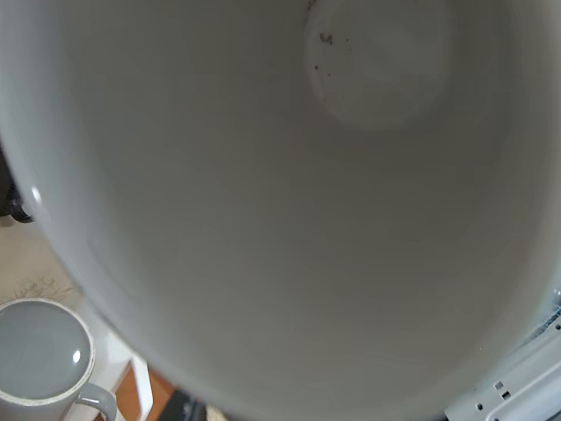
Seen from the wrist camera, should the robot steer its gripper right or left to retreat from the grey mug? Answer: right
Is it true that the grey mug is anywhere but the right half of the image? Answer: yes
